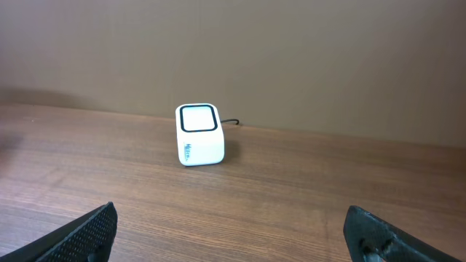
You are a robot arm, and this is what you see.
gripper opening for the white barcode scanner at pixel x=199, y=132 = 9.0cm
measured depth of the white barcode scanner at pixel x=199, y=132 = 46.5cm
